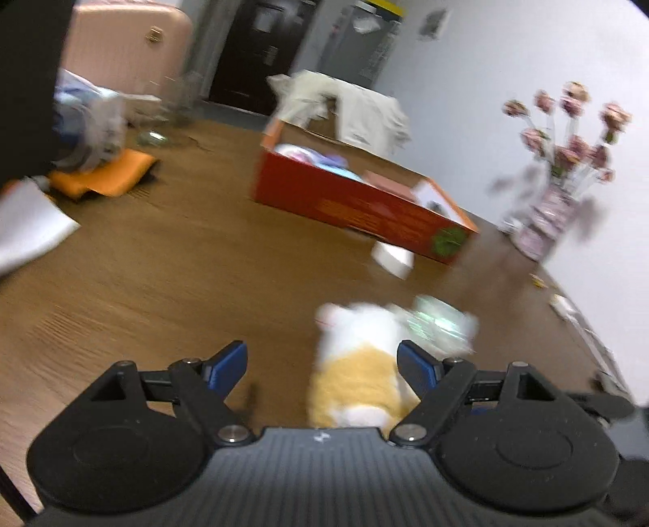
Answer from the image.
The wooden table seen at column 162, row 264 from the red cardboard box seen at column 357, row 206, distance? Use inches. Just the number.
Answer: 9.7
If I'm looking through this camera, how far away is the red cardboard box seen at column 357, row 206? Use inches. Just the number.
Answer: 15.0
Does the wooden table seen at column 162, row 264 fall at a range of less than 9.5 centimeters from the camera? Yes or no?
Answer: no
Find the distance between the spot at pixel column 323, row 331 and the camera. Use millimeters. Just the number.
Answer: 244
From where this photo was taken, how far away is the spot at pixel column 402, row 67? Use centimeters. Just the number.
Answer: 208.3
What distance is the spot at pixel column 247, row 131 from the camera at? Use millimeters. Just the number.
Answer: 620
